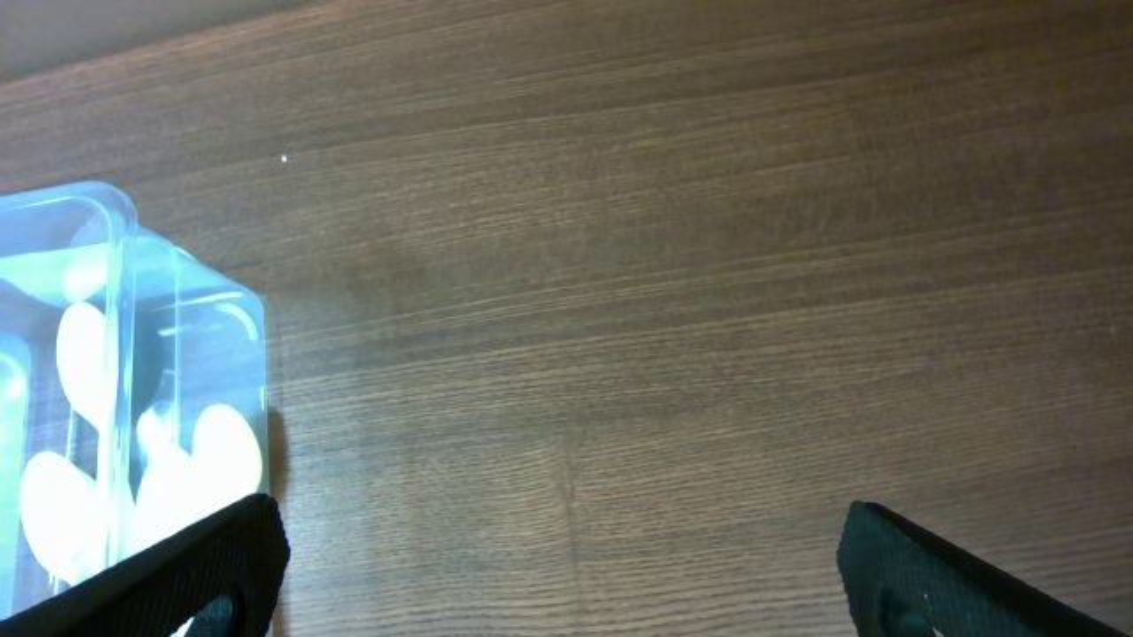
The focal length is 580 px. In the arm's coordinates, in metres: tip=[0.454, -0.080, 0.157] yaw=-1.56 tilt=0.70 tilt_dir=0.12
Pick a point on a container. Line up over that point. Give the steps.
Container: pixel (131, 330)
Going straight down, the gripper lands at: (597, 493)
Gap right in the picture ≈ -0.162 m
Gap up in the picture ≈ 0.057 m
Picture right, in the arm's axes = (cos(yaw), sin(yaw)) = (cos(-1.56), sin(-1.56)) = (0.011, -1.000)
Picture up, in the arm's axes = (-sin(yaw), cos(yaw)) = (1.000, 0.011)
Move = gap right × picture right + gap up × picture up = -0.162 × (0.011, -1.000) + 0.057 × (1.000, 0.011) = (0.055, 0.163) m
Goal = tip + move = (0.454, -0.080) + (0.055, 0.163) = (0.509, 0.083) m
Length of the move = √(0.055² + 0.163²) = 0.172 m
Lined up already (within 0.02 m)? 0.172 ≥ 0.02, so no
